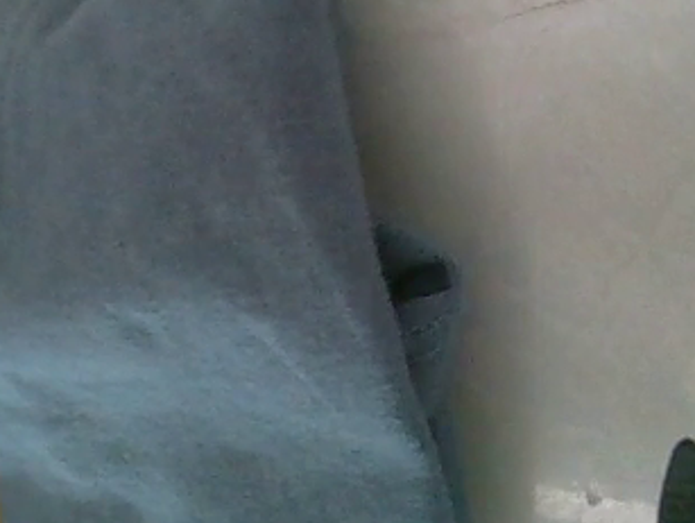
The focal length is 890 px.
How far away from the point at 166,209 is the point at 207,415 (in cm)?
3.9

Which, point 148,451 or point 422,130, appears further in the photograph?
point 148,451

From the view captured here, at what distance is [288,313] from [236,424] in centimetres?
3.1

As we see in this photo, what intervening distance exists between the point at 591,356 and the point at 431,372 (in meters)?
0.025

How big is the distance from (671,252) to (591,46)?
0.101 feet

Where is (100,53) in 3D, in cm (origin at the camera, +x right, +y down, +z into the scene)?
(-4.0, -3.4, 14.1)

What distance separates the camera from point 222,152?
0.131 m

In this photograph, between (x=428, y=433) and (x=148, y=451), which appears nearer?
(x=428, y=433)

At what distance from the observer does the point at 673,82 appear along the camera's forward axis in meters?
0.118

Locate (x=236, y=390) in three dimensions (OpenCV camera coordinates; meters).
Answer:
(-0.018, 0.020, 0.146)

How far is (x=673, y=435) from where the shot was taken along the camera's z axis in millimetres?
135

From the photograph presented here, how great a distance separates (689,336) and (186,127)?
7.9 cm

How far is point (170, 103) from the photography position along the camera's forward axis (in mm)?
135

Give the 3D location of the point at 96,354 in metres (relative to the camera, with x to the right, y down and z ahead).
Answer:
(-0.042, 0.015, 0.148)

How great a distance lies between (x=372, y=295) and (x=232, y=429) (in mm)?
41

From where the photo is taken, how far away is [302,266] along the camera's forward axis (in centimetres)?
12.9

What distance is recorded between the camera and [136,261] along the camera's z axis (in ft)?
0.456

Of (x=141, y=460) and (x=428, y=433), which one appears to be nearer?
(x=428, y=433)

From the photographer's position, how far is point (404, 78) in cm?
13.9

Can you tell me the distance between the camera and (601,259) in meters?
0.132

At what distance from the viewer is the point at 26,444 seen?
7.25 inches
